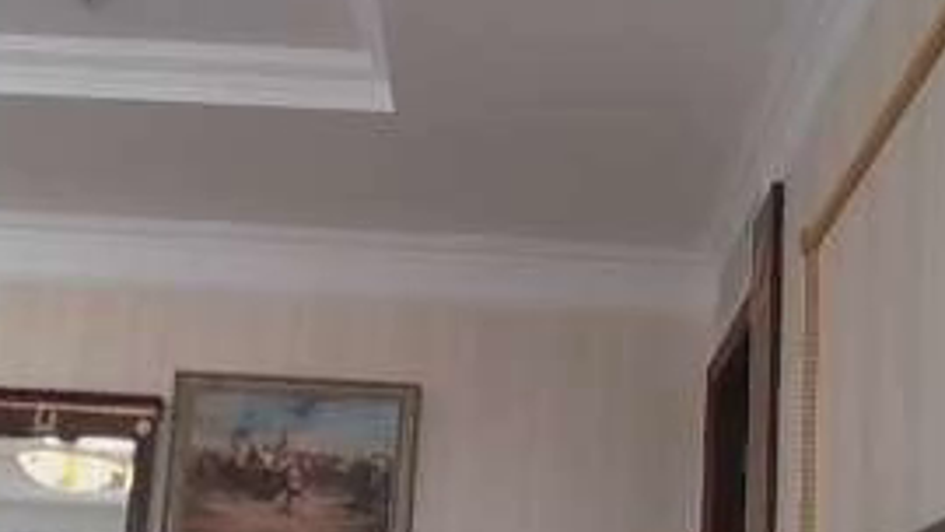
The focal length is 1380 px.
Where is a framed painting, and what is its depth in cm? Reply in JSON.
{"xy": [288, 470], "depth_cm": 439.9}
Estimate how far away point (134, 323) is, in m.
4.51
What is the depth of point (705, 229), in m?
4.32
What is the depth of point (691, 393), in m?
4.45
